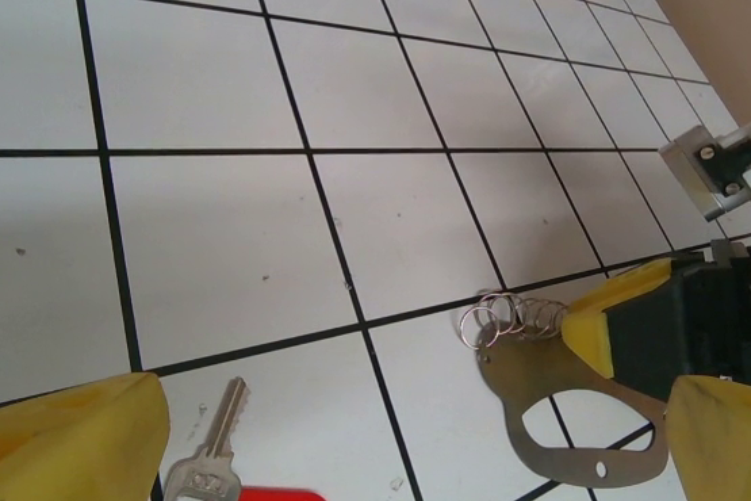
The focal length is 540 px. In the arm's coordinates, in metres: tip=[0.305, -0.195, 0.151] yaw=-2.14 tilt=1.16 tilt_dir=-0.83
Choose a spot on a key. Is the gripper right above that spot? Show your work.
Key: pixel (205, 480)
Spot straight below the gripper: (213, 497)
Gap right in the image ≈ -0.005 m
Gap up in the image ≈ 0.005 m
Image right, in the arm's axes = (cos(yaw), sin(yaw)) = (cos(-2.14), sin(-2.14)) = (-0.539, -0.842)
Image up, in the arm's axes = (-sin(yaw), cos(yaw)) = (0.842, -0.539)
Move = gap right × image right + gap up × image up = -0.005 × (-0.539, -0.842) + 0.005 × (0.842, -0.539) = (0.007, 0.002) m
New position = tip + move = (0.305, -0.195) + (0.007, 0.002) = (0.312, -0.193) m
Length of the move = √(0.007² + 0.002²) = 0.007 m
Lined up (within 0.02 m)? 0.007 < 0.02, so yes
